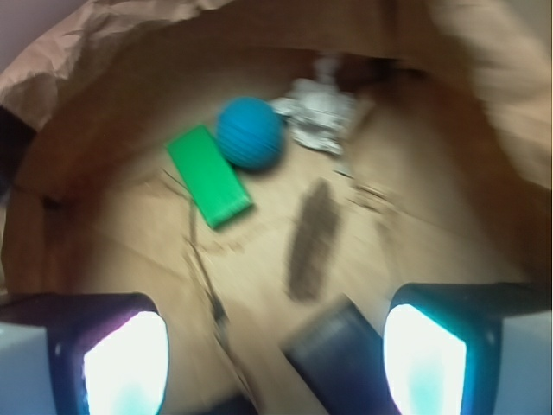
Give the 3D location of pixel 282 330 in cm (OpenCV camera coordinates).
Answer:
(1.1, 6.7, 15.9)

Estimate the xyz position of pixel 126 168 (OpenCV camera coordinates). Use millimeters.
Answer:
(-96, -31, 199)

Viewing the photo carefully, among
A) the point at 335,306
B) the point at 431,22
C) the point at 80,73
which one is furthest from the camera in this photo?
the point at 335,306

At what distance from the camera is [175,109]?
18.9 centimetres

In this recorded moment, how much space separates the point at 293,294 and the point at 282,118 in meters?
0.109

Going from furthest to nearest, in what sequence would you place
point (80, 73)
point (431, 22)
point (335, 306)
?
point (335, 306) > point (80, 73) > point (431, 22)

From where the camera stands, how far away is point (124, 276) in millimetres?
180

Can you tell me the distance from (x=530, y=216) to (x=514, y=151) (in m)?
0.085

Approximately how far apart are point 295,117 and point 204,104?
6.3 centimetres

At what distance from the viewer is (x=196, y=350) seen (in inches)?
6.37

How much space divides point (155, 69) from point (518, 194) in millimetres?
215

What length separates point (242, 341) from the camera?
0.160m

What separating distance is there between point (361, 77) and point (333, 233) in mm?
98

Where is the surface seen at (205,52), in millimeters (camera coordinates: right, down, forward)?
(-33, -92, 162)

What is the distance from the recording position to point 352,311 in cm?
14.3

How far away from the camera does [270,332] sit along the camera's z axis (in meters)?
0.160

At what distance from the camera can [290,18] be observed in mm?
139

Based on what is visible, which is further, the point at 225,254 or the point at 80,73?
the point at 225,254

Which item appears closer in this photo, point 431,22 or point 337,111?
point 431,22

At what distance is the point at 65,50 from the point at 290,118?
0.122 metres

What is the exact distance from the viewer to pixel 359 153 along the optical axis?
0.573ft

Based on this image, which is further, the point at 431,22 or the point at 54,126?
the point at 54,126

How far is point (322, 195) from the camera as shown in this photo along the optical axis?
16.8cm
